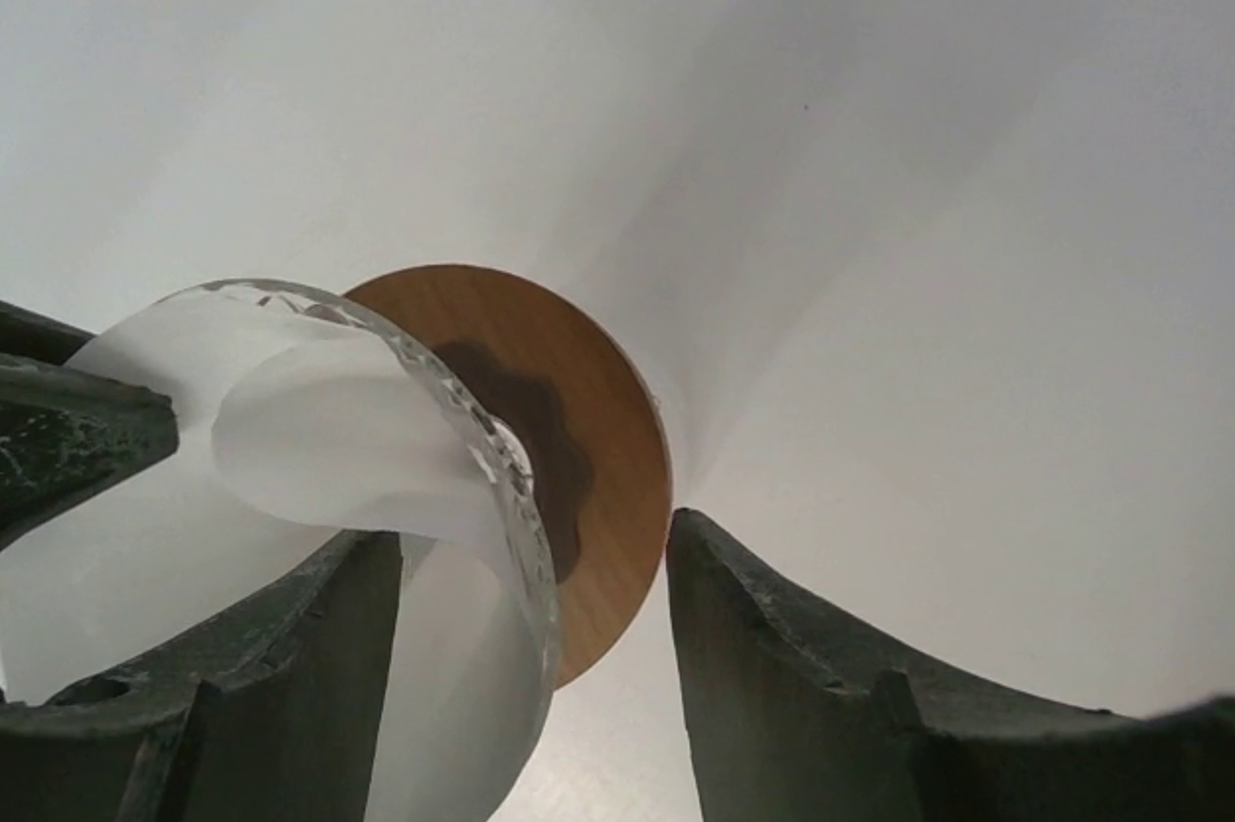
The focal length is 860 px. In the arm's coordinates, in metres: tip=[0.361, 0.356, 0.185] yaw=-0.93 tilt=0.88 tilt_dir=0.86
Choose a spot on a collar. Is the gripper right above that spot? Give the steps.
Collar: pixel (609, 453)
Spot straight below the gripper: (533, 527)
Error right in the picture: about 0.008 m
Error up in the picture: about 0.012 m
Picture right, in the arm's axes = (cos(yaw), sin(yaw)) = (cos(-0.93), sin(-0.93)) = (0.598, -0.802)
Picture up, in the arm's axes = (-sin(yaw), cos(yaw)) = (0.802, 0.598)
Move = error right * picture right + error up * picture up = 0.008 * (0.598, -0.802) + 0.012 * (0.802, 0.598) = (0.014, 0.001) m
New position = tip + move = (0.361, 0.356) + (0.014, 0.001) = (0.375, 0.357) m
Length of the move = sqrt(0.014^2 + 0.001^2) = 0.014 m
Lined up (within 0.02 m)? 0.014 < 0.02, so yes
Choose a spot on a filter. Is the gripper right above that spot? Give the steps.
Filter: pixel (293, 433)
Spot straight below the gripper: (533, 527)
Error right in the picture: about -0.033 m
Error up in the picture: about 0.017 m
Picture right, in the arm's axes = (cos(yaw), sin(yaw)) = (cos(-0.93), sin(-0.93)) = (0.598, -0.802)
Picture up, in the arm's axes = (-sin(yaw), cos(yaw)) = (0.802, 0.598)
Move = error right * picture right + error up * picture up = -0.033 * (0.598, -0.802) + 0.017 * (0.802, 0.598) = (-0.006, 0.037) m
New position = tip + move = (0.361, 0.356) + (-0.006, 0.037) = (0.355, 0.393) m
Length of the move = sqrt((-0.006)^2 + 0.037^2) = 0.037 m
Lined up (within 0.02 m)? 0.037 >= 0.02, so no
